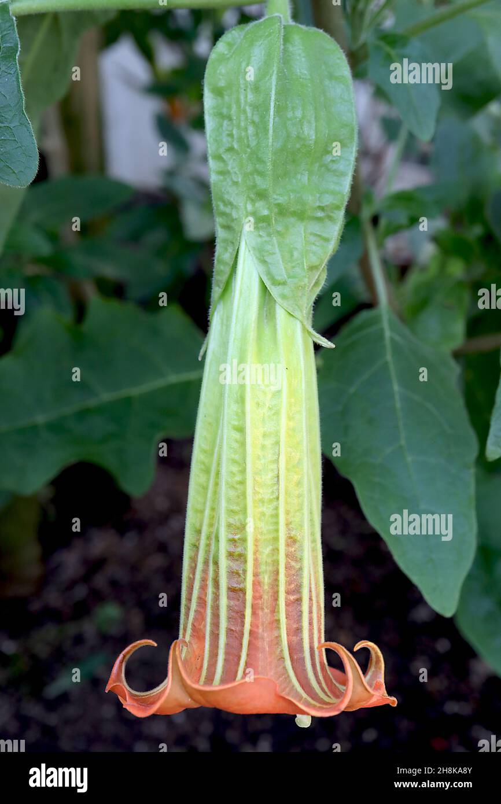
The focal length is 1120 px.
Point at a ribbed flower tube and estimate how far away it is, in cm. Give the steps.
Position in the image: (255, 530)
Edges: (243, 232), (255, 711)
Apparent size = √((255 − 243)² + (711 − 232)²) = 479 px
Physical size ≈ 12.5 cm
Depth = focal length × physical size ÷ apparent size = 1120 × 12.5 ÷ 479 = 29.2 cm
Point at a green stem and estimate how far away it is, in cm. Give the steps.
Position in the image: (375, 264)
Edges: (366, 218), (385, 306)
Apparent size = √((385 − 366)² + (306 − 218)²) = 90 px
Physical size ≈ 3.3 cm
Depth = focal length × physical size ÷ apparent size = 1120 × 3.3 ÷ 90 = 41.1 cm
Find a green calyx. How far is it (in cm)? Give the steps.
Position in the image: (279, 156)
Edges: (272, 6), (315, 339)
Apparent size = √((315 − 272)² + (339 − 6)²) = 336 px
Physical size ≈ 8.9 cm
Depth = focal length × physical size ÷ apparent size = 1120 × 8.9 ÷ 336 = 29.7 cm
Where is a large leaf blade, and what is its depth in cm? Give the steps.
Position in the image: (403, 445)
Edges: (362, 313), (453, 609)
Apparent size = √((453 − 362)² + (609 − 313)²) = 310 px
Physical size ≈ 10.3 cm
Depth = focal length × physical size ÷ apparent size = 1120 × 10.3 ÷ 310 = 37.2 cm
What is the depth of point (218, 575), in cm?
29.6
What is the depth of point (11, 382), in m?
0.442
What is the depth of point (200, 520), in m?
0.301
